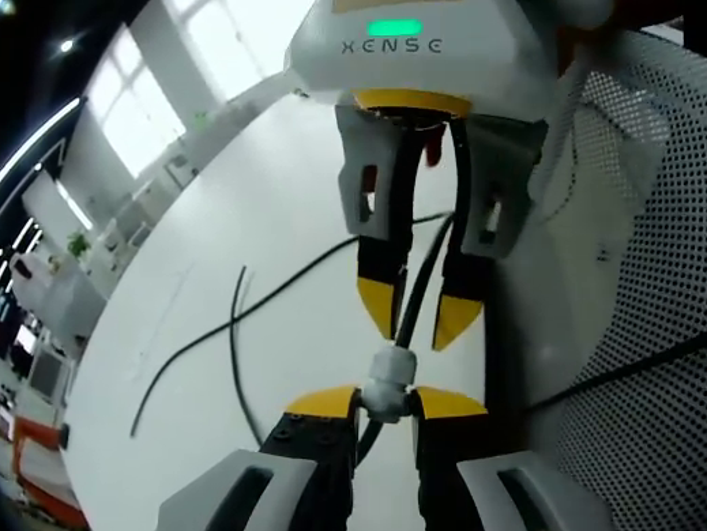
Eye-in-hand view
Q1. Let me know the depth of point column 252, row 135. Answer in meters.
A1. Around 1.186 m.

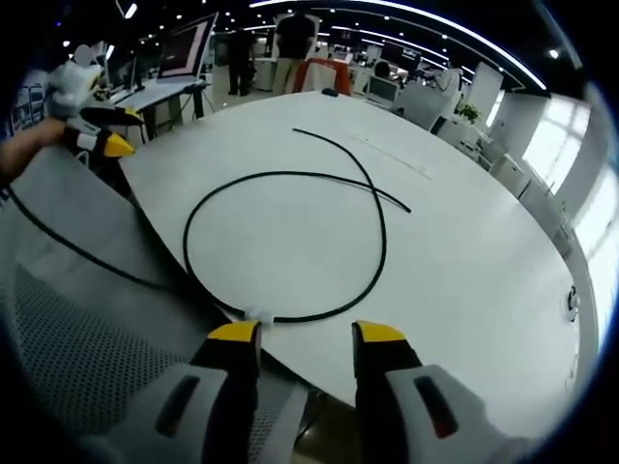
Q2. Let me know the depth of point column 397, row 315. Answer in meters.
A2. Around 0.240 m.

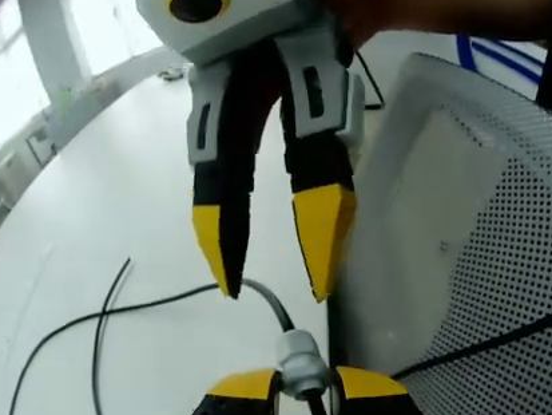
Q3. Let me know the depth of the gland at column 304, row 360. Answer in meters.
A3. Around 0.107 m.

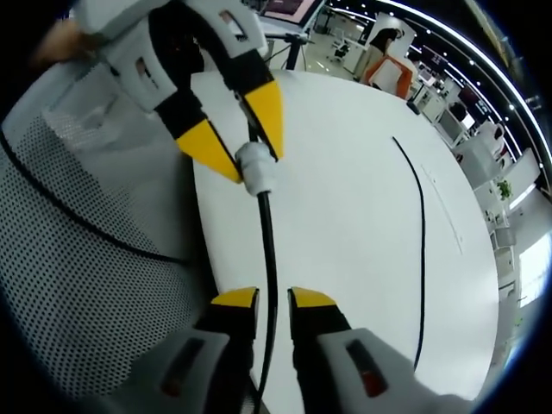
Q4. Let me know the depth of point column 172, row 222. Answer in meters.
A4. Around 0.196 m.

